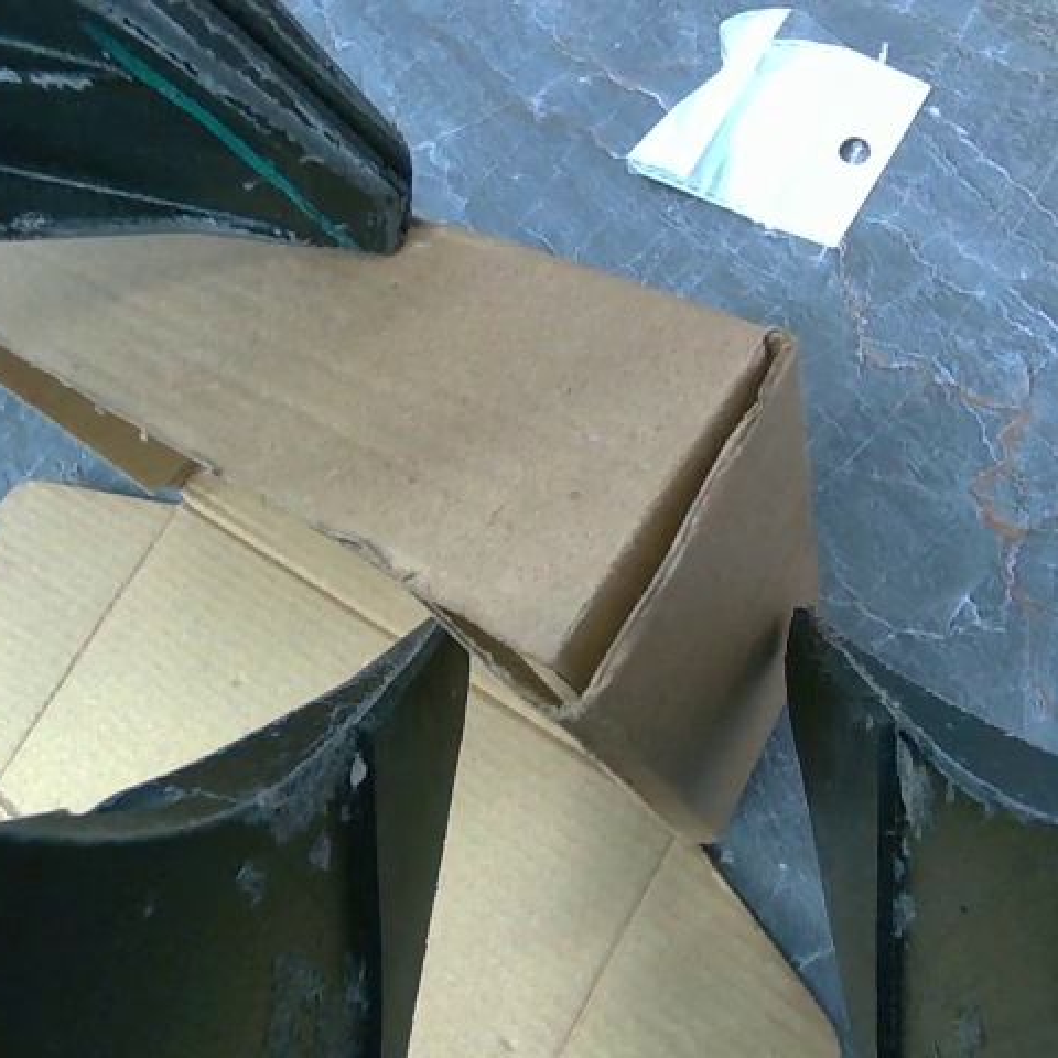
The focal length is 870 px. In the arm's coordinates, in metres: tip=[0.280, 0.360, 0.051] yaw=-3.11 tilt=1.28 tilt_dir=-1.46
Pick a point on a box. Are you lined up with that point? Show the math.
Box: pixel (560, 446)
Going straight down, the gripper lands at: (624, 635)
Error right in the picture: about 0.007 m, ignoring height (the point only appears left of the landing spot because of the viewpoint)
Error up in the picture: about 0.009 m
Picture right, in the arm's axes = (cos(yaw), sin(yaw)) = (cos(-3.11), sin(-3.11)) = (-1.000, -0.032)
Picture up, in the arm's axes = (-sin(yaw), cos(yaw)) = (0.032, -1.000)
Move = error right * picture right + error up * picture up = 0.007 * (-1.000, -0.032) + 0.009 * (0.032, -1.000) = (-0.007, -0.009) m
Target = tip + move = (0.280, 0.360) + (-0.007, -0.009) = (0.273, 0.351) m
Length of the move = sqrt((-0.007)^2 + (-0.009)^2) = 0.011 m
Lined up (within 0.02 m)? 0.011 < 0.02, so yes
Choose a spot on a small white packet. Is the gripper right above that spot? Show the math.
Small white packet: pixel (785, 142)
Going straight down, the gripper lands at: (624, 635)
Error right in the picture: about 0.035 m
Error up in the picture: about 0.136 m
Picture right, in the arm's axes = (cos(yaw), sin(yaw)) = (cos(-3.11), sin(-3.11)) = (-1.000, -0.032)
Picture up, in the arm's axes = (-sin(yaw), cos(yaw)) = (0.032, -1.000)
Move = error right * picture right + error up * picture up = 0.035 * (-1.000, -0.032) + 0.136 * (0.032, -1.000) = (-0.031, -0.137) m
Target = tip + move = (0.280, 0.360) + (-0.031, -0.137) = (0.249, 0.223) m
Length of the move = sqrt((-0.031)^2 + (-0.137)^2) = 0.140 m
Lined up (within 0.02 m)? 0.140 >= 0.02, so no
